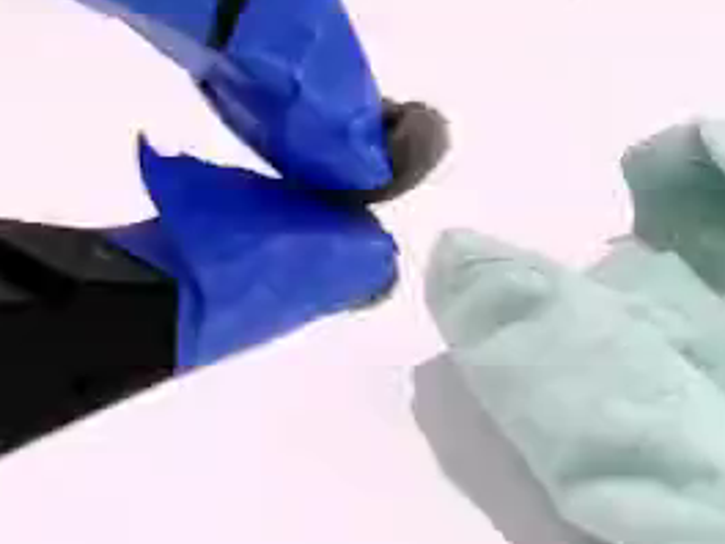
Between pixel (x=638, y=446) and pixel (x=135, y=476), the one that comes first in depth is pixel (x=638, y=446).
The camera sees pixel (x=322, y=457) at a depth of eight inches.
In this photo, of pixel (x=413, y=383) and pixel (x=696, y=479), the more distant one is pixel (x=413, y=383).
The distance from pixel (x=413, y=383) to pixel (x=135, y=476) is two inches.
